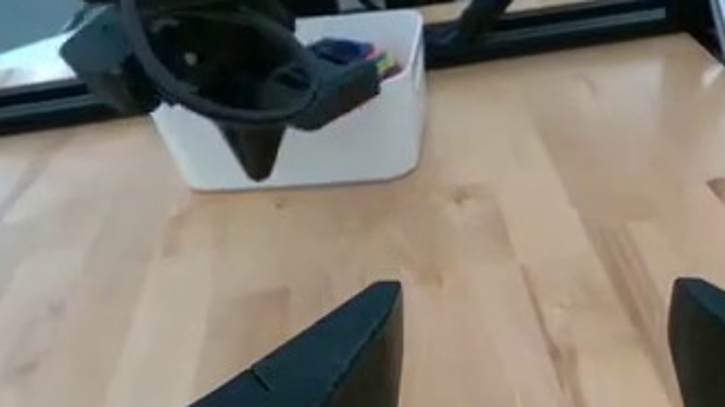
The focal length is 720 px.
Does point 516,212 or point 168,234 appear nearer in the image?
point 516,212

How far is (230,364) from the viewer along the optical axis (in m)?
0.404

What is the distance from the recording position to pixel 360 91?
14.62 inches

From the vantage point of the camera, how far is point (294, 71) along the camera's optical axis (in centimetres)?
35.7

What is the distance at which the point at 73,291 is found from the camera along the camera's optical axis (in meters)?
0.488

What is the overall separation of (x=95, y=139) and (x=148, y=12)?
1.262ft

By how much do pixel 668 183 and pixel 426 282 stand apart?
0.596 ft

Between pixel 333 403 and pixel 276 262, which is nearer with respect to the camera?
pixel 333 403

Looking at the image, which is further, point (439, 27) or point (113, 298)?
point (439, 27)

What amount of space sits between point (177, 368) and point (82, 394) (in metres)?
0.049

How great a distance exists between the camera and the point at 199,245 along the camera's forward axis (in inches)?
19.84

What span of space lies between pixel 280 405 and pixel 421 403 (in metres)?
0.295

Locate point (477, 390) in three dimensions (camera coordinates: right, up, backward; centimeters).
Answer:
(5.8, -9.3, -35.2)

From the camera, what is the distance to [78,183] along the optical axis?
60.6 centimetres

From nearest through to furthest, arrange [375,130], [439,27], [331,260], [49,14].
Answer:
[331,260]
[375,130]
[439,27]
[49,14]

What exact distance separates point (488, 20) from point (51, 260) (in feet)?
1.340

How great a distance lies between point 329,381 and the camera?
0.074 metres

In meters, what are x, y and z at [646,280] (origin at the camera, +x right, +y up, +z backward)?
(0.163, -0.044, -0.390)

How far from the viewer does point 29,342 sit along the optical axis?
454 millimetres

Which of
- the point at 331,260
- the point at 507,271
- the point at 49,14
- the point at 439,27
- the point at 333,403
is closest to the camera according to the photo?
the point at 333,403

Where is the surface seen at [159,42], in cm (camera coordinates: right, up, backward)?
(-9.1, 7.4, -34.6)

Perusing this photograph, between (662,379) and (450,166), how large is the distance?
242 millimetres

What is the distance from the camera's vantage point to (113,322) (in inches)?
17.88
